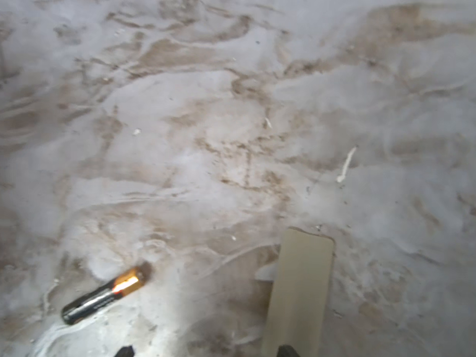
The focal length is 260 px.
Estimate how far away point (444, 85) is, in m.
0.13
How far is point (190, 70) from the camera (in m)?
0.14
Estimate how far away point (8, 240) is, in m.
0.15
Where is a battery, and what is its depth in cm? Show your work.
Location: (106, 293)
Endpoints: (62, 319), (145, 273)
Span in the image = √((145 - 62)² + (319 - 273)²) = 95 px
Actual span ≈ 4.6 cm
Depth = focal length × actual span / span in the image = 260 × 4.6 / 95 = 12.6 cm
